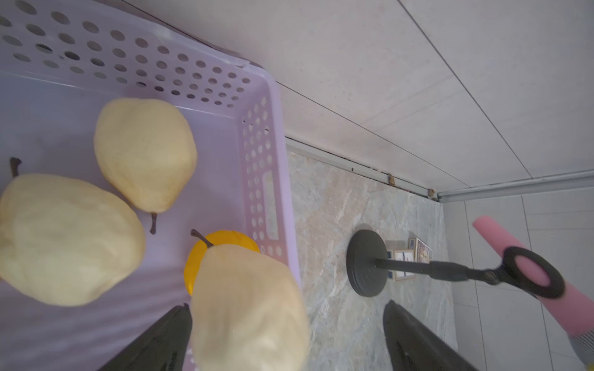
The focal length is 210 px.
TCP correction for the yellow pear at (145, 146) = 0.11 metres left and 0.05 metres up.
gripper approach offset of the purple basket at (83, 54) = 0.13 metres.
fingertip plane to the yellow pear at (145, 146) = 0.09 metres.
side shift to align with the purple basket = 0.17 metres left.
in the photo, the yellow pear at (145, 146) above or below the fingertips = Above.
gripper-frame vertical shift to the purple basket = 0.11 metres up.
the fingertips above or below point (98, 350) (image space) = Above.
